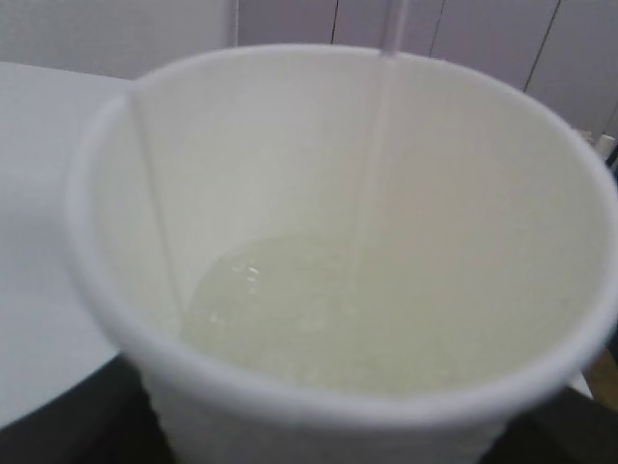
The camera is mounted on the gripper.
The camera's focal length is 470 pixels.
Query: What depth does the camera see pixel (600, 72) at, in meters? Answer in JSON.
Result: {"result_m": 1.355}
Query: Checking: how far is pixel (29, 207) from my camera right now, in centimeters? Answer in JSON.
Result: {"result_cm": 31.8}
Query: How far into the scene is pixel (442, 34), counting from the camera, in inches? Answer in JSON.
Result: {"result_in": 58.1}
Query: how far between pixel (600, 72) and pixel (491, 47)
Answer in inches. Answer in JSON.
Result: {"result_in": 12.1}
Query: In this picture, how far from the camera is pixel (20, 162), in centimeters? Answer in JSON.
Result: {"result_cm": 36.0}
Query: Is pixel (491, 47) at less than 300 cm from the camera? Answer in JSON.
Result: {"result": true}
